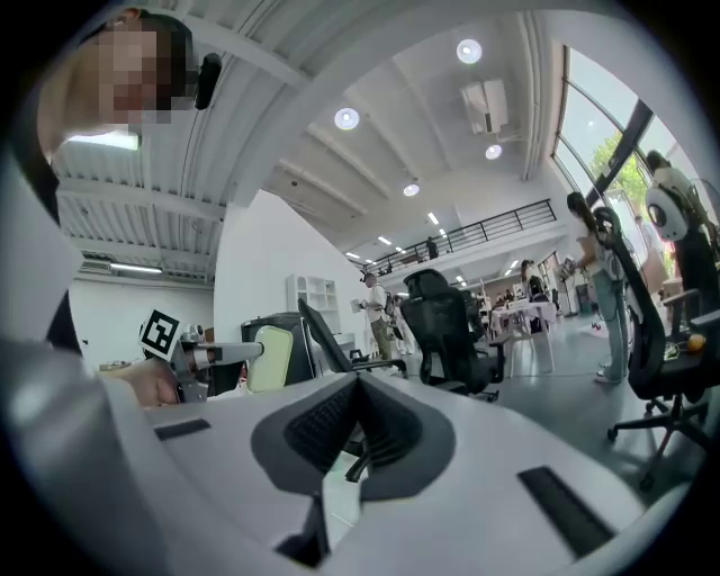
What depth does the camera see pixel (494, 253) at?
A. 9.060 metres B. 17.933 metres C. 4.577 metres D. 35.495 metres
C. 4.577 metres
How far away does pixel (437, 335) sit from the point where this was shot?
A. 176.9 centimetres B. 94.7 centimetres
B. 94.7 centimetres
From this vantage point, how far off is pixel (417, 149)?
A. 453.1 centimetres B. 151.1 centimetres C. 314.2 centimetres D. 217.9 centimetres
A. 453.1 centimetres
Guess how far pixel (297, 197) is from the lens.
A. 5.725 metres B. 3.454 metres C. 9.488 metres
A. 5.725 metres
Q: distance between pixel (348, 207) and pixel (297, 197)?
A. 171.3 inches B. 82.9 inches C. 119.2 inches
B. 82.9 inches
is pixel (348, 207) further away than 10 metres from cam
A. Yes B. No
B. No
